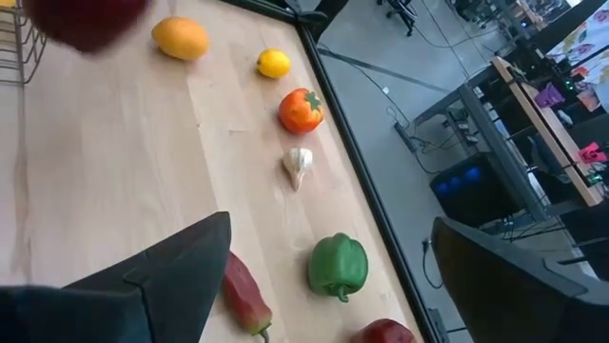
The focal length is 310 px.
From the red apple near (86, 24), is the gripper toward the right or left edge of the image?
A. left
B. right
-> B
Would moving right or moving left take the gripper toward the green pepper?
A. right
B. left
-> A
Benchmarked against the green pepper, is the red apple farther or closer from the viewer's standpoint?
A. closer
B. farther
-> A
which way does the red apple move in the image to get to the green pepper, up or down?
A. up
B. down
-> B
